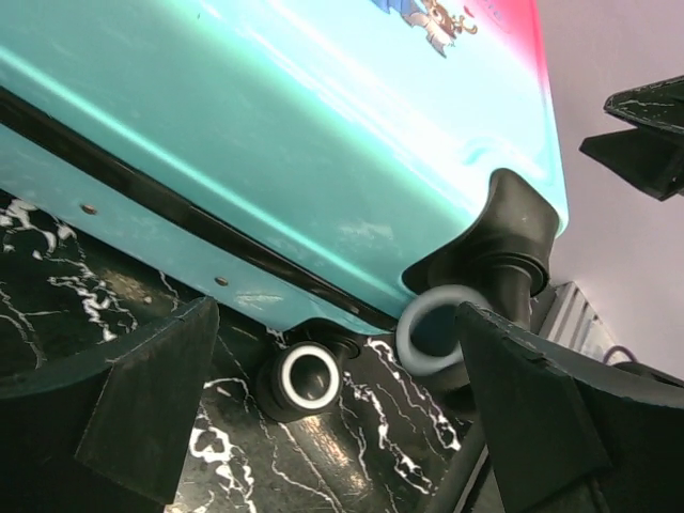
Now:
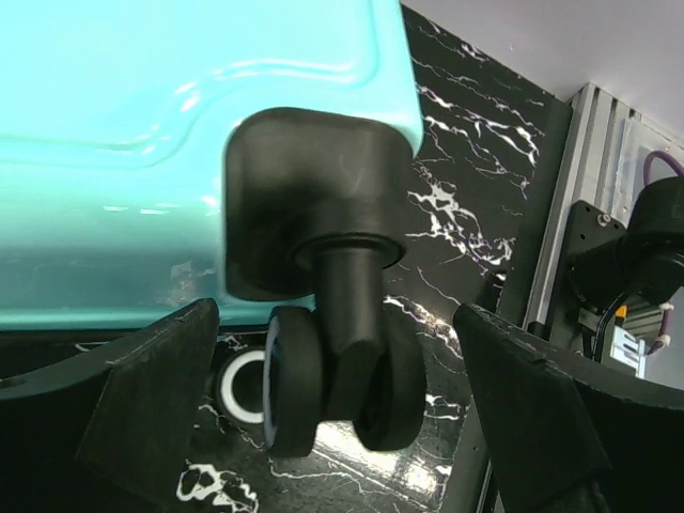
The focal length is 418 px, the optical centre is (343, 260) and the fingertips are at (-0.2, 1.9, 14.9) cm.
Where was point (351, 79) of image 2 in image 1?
[543, 179]
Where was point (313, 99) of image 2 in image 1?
[529, 179]
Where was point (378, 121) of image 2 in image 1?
[553, 208]
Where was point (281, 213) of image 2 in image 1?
[491, 231]
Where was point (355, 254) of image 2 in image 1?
[522, 275]
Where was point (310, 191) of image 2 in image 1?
[513, 227]
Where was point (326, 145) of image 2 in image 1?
[530, 206]
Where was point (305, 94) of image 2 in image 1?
[525, 173]
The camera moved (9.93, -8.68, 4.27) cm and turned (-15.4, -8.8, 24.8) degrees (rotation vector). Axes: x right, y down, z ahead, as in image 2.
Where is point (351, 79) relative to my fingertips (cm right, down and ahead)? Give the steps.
Same point in image 1: (543, 179)
Lens distortion: small
Corrected for the turn = (543, 179) rotated by (15.4, 8.8, -24.8) degrees = (567, -72)
Parallax in x = 567 - 351 = 216 px
Pixels from centre = 567 - 343 = 224 px
Depth = (focal length * move right - pixels from centre * move ahead) / parallax = (418 * 9.93 - 224 * 4.27) / 216 = (4150.74 - 956.48) / 216 = 3194.26 / 216 = 14.8 cm
Right of the camera = (x - centre x) * depth / focal length = (351 - 343) * 14.8 / 418 = 0.3 cm
Down from the camera = (y - centre y) * depth / focal length = (79 - 260) * 14.8 / 418 = -6.4 cm
From the fingertips = (right, down, depth) - fingertips = (0.3, -6.4, 14.8) - (-0.2, 1.9, 14.9) = (0.5, -8.3, -0.1) cm
Would the fingertips close on that exact spot? no
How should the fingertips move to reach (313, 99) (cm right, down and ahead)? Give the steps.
Same point in image 1: (529, 179)
Lens distortion: small
Corrected for the turn = (529, 179) rotated by (15.4, 8.8, -24.8) degrees = (550, -63)
Parallax in x = 550 - 313 = 237 px
Pixels from centre = 550 - 343 = 207 px
Depth = (focal length * move right - pixels from centre * move ahead) / parallax = (418 * 9.93 - 207 * 4.27) / 237 = (4150.74 - 883.89) / 237 = 3266.85 / 237 = 13.8 cm
Right of the camera = (x - centre x) * depth / focal length = (313 - 343) * 13.8 / 418 = -1.0 cm
Down from the camera = (y - centre y) * depth / focal length = (99 - 260) * 13.8 / 418 = -5.3 cm
From the fingertips = (right, down, depth) - fingertips = (-1.0, -5.3, 13.8) - (-0.2, 1.9, 14.9) = (-0.8, -7.2, -1.1) cm
Would the fingertips close on that exact spot? no
